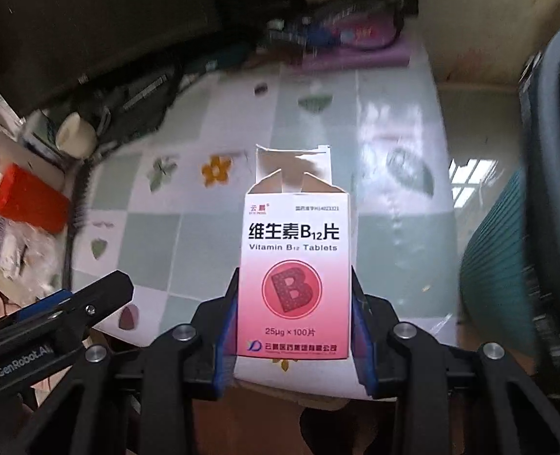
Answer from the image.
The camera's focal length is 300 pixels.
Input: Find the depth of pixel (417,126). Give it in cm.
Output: ~27.9 centimeters
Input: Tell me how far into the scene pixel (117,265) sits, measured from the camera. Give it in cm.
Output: ~36.3 centimeters
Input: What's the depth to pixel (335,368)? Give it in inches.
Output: ~9.4 inches
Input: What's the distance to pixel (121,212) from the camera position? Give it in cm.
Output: ~38.8 centimeters
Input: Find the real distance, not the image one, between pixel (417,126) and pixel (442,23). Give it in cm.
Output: ~24.3 centimeters
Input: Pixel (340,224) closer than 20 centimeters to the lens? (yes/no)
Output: Yes
